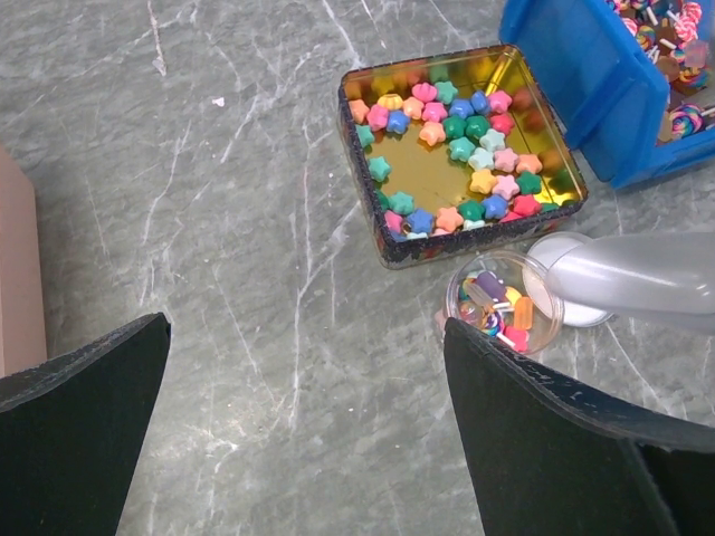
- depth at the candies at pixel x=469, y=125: 46 centimeters
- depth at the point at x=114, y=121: 45 centimeters
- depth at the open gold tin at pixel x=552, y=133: 43 centimeters
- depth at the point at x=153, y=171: 43 centimeters
